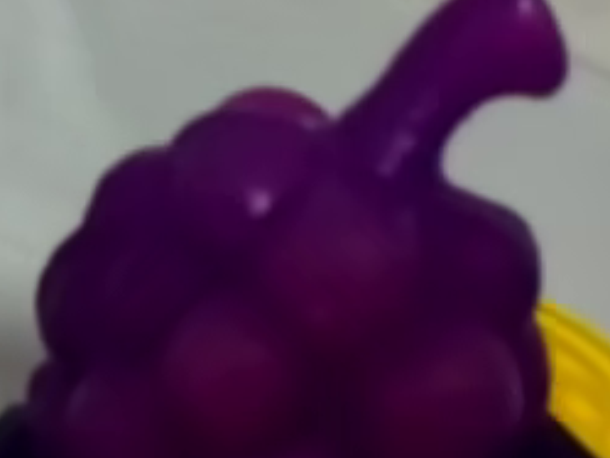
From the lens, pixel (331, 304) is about 9.6 centimetres away.
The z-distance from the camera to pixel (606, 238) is 44.3 centimetres.
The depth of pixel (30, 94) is 40.0 centimetres.
